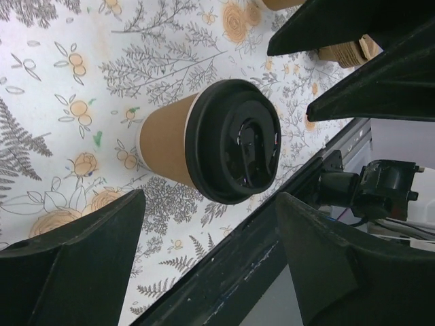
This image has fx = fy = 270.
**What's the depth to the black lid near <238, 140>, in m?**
0.171

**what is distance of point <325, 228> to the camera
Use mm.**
91

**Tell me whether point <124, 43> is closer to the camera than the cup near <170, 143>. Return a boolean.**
False

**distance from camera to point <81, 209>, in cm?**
21.3

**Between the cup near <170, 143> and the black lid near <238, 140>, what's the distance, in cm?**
4.6

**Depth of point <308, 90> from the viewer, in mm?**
448

